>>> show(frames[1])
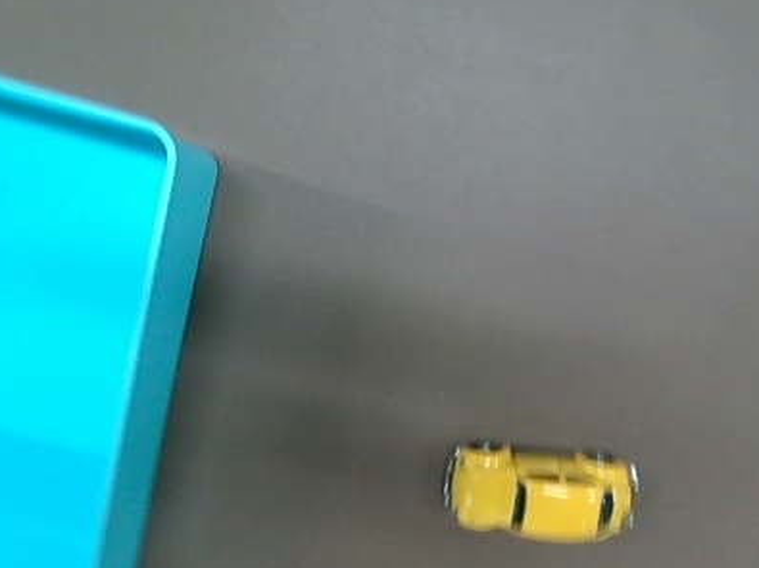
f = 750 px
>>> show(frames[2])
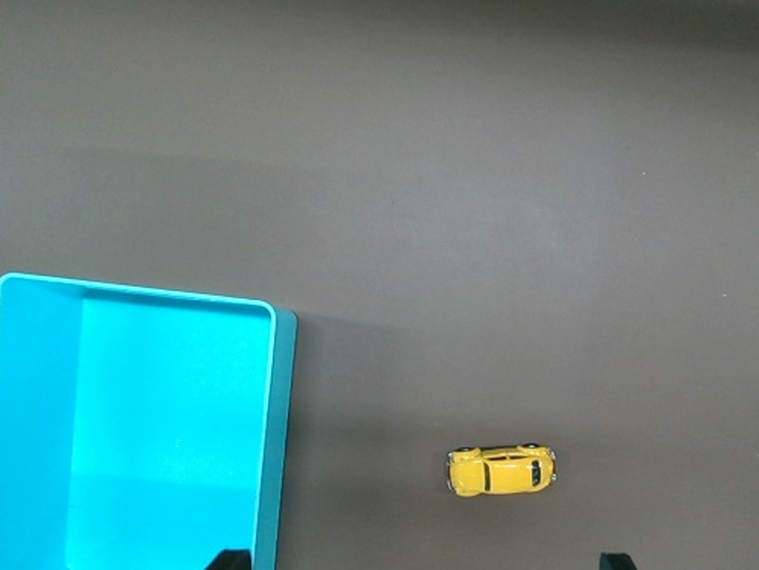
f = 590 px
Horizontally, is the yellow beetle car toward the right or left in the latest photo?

right

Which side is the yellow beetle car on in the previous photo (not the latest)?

right

